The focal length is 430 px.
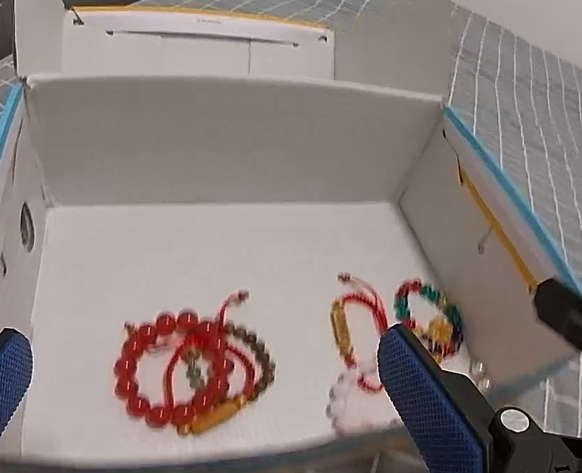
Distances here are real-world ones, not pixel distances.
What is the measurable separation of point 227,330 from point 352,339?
0.297 ft

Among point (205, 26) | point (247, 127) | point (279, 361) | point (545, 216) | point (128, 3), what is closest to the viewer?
point (279, 361)

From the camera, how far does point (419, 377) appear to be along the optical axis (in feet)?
0.319

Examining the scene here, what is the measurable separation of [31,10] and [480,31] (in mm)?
1058

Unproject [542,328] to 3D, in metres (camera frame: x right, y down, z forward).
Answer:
(0.175, 0.063, 0.254)

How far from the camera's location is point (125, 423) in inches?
8.76

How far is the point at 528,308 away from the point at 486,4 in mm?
1100

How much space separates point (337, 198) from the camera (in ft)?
1.293

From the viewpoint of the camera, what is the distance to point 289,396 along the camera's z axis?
0.862 ft

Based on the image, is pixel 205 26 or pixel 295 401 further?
pixel 205 26

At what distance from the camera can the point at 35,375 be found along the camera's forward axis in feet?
0.731

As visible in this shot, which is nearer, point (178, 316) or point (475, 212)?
point (178, 316)

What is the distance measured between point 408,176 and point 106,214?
273mm

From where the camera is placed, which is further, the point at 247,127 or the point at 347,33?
the point at 347,33

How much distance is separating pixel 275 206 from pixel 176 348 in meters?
0.161

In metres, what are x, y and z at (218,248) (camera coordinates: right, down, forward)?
(-0.056, 0.009, 0.328)

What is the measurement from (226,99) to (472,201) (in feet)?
0.666

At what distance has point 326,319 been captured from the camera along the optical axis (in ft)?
1.014

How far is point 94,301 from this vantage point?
268 millimetres

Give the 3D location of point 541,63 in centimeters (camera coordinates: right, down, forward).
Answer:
(69.5, -43.5, 94.4)

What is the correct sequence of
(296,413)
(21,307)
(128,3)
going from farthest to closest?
(128,3), (296,413), (21,307)

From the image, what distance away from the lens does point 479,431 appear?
0.074 m

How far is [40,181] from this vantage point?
0.284 m
